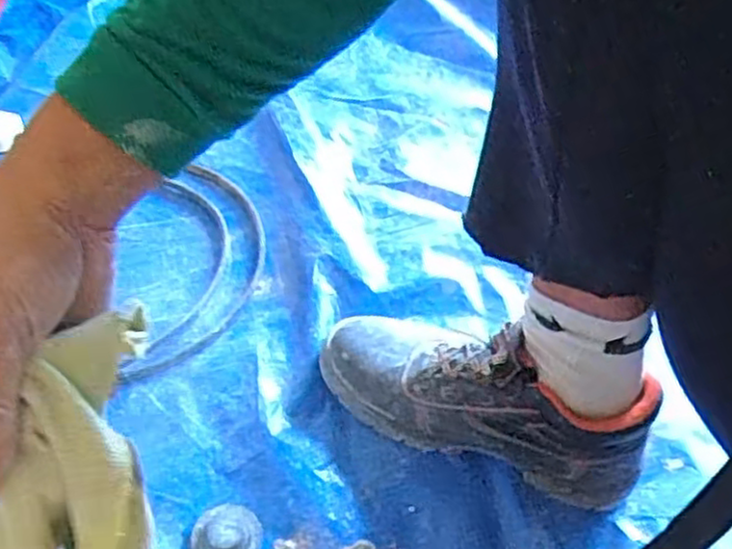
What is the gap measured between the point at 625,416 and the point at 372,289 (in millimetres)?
271

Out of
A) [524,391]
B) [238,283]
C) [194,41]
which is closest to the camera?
[194,41]

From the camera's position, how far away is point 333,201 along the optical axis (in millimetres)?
810

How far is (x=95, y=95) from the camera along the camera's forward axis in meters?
0.316

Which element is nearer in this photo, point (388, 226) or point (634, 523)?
point (634, 523)

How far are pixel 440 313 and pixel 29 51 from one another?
65.6 centimetres

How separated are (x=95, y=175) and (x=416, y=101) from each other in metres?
0.660

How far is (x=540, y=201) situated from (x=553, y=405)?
0.173 metres

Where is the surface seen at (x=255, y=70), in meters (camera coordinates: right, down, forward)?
(-0.052, -0.097, 0.339)

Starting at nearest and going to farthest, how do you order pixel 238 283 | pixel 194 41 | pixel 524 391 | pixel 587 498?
1. pixel 194 41
2. pixel 524 391
3. pixel 587 498
4. pixel 238 283

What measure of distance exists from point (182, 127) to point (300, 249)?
0.415 m

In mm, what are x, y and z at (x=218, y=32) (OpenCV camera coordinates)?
(-66, -108, 318)

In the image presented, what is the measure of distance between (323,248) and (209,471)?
25.1 centimetres

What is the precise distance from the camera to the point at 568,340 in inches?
20.29

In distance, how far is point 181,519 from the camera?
0.569 m

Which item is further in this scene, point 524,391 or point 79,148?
point 524,391

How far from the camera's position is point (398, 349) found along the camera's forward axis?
24.83 inches

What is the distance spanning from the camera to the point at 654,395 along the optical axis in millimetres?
538

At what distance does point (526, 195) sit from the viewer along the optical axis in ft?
1.452

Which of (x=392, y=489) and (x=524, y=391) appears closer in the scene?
(x=524, y=391)

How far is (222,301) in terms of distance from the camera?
71.2cm

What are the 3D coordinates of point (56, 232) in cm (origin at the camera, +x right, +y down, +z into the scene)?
(-13.6, -1.8, 31.2)

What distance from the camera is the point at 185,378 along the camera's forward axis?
0.644 metres
